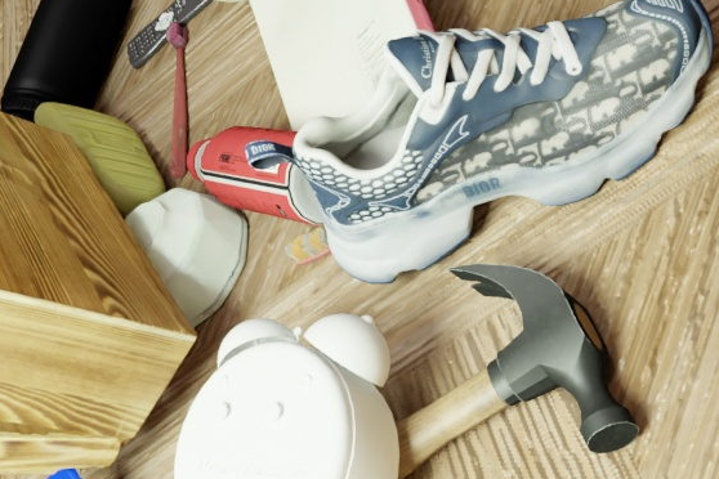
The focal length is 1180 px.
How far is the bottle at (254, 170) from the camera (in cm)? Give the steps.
Opposite edges: (186, 159), (308, 184)
Actual span: about 9.1 cm
Span in the image = sqrt((308 - 186)^2 + (184 - 159)^2) = 125 px
Depth = focal length * actual span / span in the image = 1180 * 9.1 / 125 = 85.9 cm
